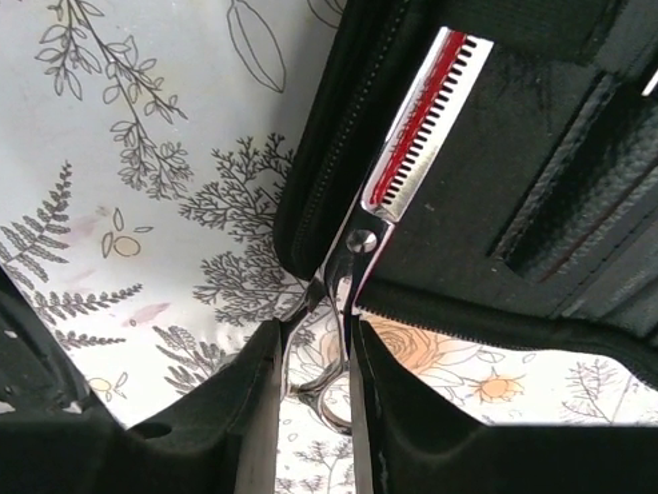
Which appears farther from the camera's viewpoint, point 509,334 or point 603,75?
point 509,334

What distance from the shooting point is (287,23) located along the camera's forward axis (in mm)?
106

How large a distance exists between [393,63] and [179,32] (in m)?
0.044

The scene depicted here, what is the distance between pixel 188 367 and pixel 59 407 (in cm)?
6.4

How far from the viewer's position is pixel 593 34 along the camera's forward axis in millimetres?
99

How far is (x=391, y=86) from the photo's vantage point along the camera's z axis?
0.339 ft

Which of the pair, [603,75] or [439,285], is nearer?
[603,75]

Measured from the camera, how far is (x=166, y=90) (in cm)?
11.4

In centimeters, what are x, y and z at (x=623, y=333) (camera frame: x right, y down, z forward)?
(9.3, 2.7, 16.4)

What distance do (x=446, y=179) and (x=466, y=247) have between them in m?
0.024

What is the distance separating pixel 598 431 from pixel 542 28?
8.3 cm

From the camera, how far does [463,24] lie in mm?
94

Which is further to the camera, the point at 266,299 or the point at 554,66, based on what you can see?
the point at 266,299

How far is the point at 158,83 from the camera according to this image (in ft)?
0.371

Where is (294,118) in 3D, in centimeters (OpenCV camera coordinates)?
(-0.8, -2.9, 12.0)

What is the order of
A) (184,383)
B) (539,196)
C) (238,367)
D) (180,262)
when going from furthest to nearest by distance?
(184,383) > (180,262) > (539,196) > (238,367)

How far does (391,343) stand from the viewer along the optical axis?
0.179 m

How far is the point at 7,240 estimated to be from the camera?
141 millimetres

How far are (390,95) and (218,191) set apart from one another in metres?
0.052

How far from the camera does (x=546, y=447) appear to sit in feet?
0.108

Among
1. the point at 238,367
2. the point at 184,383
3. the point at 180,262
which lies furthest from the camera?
the point at 184,383

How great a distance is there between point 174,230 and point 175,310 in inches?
1.32

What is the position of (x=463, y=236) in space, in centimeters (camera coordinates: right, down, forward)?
(3.5, -0.3, 13.5)
